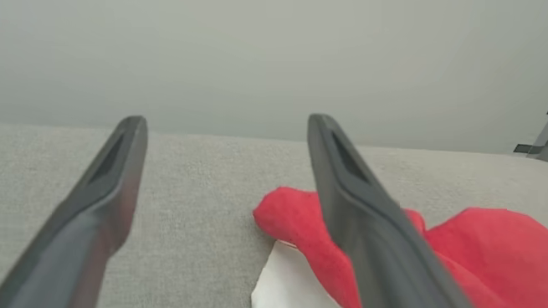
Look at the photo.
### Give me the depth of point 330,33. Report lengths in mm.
672 mm

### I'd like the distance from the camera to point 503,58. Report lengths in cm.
77.3 cm

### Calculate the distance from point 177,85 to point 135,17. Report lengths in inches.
5.4 in

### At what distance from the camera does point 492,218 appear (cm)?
29.8 cm

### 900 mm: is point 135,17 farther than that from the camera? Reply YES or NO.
NO

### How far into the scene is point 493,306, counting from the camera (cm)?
24.6 cm

